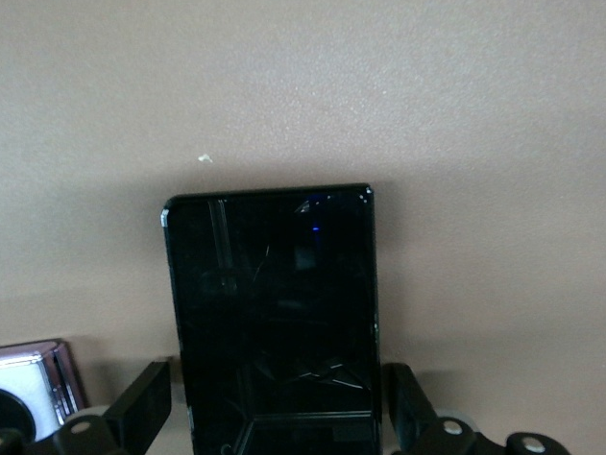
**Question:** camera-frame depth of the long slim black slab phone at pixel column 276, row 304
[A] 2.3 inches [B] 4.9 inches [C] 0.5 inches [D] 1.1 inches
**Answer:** [B] 4.9 inches

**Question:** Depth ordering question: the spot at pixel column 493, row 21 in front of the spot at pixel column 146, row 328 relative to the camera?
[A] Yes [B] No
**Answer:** [A] Yes

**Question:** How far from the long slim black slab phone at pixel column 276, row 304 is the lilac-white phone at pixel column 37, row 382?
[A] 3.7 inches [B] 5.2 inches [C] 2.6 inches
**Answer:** [A] 3.7 inches

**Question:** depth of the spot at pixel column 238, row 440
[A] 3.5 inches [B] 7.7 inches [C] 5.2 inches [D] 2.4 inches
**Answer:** [C] 5.2 inches

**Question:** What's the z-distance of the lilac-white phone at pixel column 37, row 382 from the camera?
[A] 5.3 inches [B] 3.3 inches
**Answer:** [A] 5.3 inches

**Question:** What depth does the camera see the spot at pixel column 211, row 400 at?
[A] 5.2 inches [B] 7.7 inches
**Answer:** [A] 5.2 inches

